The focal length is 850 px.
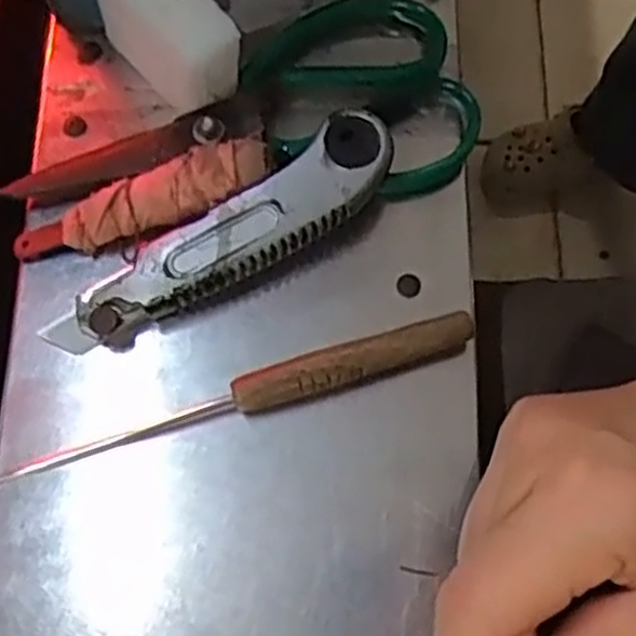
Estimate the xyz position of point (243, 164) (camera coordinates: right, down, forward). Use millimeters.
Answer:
(-31, -65, 363)

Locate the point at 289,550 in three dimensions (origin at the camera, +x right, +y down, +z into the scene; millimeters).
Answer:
(-11, 90, 328)

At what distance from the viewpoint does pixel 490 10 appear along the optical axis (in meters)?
1.49

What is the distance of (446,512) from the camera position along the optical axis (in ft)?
1.10

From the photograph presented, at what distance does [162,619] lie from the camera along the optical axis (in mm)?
319

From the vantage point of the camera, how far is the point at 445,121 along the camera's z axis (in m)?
0.41

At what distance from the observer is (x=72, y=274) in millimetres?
375

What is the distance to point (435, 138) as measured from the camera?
399 mm

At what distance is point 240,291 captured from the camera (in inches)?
14.47

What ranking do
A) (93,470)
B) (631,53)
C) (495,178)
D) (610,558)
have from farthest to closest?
1. (495,178)
2. (631,53)
3. (93,470)
4. (610,558)

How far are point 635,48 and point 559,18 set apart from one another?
0.58 metres

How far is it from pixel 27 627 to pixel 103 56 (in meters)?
0.26

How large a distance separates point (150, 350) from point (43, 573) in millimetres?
99

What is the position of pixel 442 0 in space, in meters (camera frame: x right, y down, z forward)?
(0.064, -0.163, 0.444)

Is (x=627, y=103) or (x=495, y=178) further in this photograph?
(x=495, y=178)

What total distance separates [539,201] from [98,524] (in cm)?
109.1

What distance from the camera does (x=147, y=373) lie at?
0.36 metres

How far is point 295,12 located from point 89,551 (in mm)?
254

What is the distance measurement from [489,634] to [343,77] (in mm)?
269

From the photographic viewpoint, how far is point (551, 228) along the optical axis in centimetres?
129.8

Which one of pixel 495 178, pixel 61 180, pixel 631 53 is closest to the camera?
pixel 61 180

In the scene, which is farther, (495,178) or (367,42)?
(495,178)

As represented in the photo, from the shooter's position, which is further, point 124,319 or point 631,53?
point 631,53
